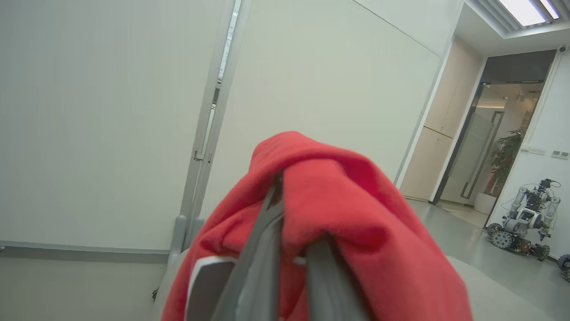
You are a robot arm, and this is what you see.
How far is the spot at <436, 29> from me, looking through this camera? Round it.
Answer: That's 104 cm.
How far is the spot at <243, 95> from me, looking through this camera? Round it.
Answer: That's 82 cm.
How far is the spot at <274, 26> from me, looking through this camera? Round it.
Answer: That's 79 cm.
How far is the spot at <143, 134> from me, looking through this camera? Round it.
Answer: That's 74 cm.
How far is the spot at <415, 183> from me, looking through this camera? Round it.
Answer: That's 361 cm.
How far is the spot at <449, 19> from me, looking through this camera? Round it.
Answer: That's 105 cm.
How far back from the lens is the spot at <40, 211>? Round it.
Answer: It's about 69 cm away.
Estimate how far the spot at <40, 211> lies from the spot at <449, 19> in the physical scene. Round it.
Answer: I get 192 cm.
